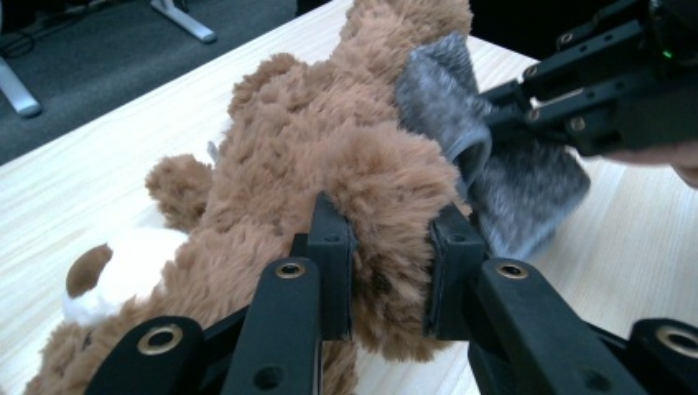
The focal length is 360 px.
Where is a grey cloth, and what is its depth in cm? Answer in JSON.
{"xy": [522, 185], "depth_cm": 19.7}
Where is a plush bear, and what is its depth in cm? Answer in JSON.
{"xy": [376, 181], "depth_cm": 9.5}
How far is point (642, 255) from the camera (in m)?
0.262
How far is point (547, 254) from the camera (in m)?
0.260
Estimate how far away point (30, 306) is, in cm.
22.8
